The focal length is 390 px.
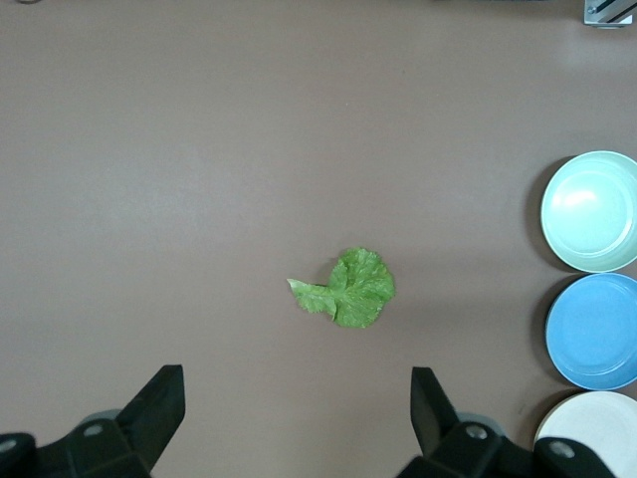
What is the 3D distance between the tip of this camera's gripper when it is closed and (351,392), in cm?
52.0

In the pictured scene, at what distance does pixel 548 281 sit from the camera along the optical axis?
25.64 inches

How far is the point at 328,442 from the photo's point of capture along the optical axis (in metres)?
0.65

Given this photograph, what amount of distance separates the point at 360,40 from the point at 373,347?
0.50 m

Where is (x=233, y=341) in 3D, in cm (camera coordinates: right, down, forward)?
(-14.5, 16.0, 63.1)

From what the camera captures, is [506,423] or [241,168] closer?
[241,168]

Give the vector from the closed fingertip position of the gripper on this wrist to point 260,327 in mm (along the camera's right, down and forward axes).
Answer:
(-90, 75, 468)

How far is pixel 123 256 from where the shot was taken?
24.23 inches

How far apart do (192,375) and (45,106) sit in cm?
48.6

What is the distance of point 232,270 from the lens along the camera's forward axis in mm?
626

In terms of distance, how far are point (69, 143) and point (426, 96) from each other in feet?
1.89

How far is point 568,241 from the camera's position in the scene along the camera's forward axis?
63.8 cm

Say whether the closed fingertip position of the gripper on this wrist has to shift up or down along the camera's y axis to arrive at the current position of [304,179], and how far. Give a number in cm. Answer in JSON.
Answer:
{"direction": "up", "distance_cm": 16.5}

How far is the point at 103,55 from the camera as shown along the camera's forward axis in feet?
1.97

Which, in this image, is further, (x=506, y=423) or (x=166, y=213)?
(x=506, y=423)

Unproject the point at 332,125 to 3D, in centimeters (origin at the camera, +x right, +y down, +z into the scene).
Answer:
(1.8, -18.9, 62.2)

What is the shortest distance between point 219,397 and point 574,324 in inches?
24.05

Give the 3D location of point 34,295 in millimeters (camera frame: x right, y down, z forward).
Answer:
(-459, 83, 611)

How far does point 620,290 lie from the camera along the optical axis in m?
0.65

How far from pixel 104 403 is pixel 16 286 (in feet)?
0.77

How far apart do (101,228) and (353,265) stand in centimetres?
40.9

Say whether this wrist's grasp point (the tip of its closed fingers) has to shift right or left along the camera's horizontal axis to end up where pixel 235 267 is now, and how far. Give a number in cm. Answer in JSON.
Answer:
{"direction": "left", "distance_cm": 12.9}

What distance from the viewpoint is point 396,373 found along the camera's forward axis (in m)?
0.65

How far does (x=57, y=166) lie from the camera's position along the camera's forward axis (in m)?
0.60

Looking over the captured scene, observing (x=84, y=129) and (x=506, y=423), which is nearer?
(x=84, y=129)
